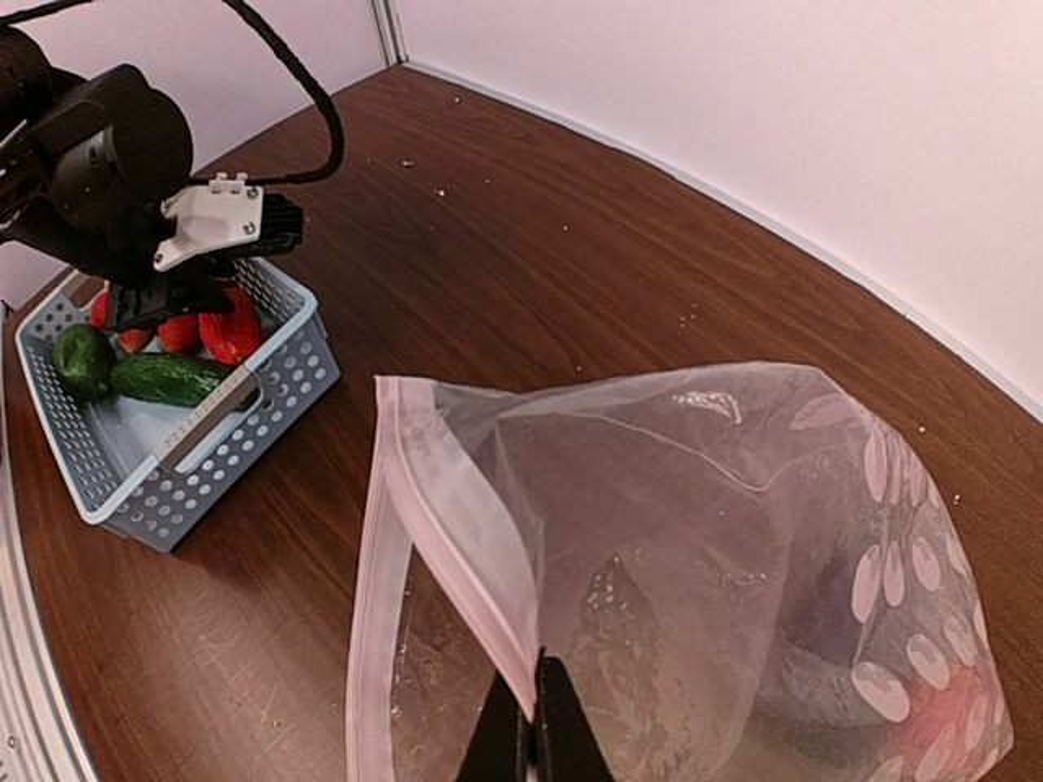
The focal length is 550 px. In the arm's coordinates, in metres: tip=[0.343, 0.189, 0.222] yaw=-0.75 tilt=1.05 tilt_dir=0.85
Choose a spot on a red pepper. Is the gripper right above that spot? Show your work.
Red pepper: at (230, 334)
Going straight down, the gripper lands at: (560, 720)
Offset right in the image ≈ -0.242 m
Offset up in the image ≈ 0.249 m
Image right, in the arm's axes = (cos(yaw), sin(yaw)) = (cos(-0.75), sin(-0.75)) = (0.732, -0.682)
Image up, in the arm's axes = (-sin(yaw), cos(yaw)) = (0.682, 0.732)
Move = offset right × image right + offset up × image up = -0.242 × (0.732, -0.682) + 0.249 × (0.682, 0.732) = (-0.007, 0.347) m
New position = tip + move = (0.343, 0.189) + (-0.007, 0.347) = (0.336, 0.536) m
Length of the move = √((-0.007)² + 0.347²) = 0.347 m
Lined up (within 0.02 m)? 0.347 ≥ 0.02, so no
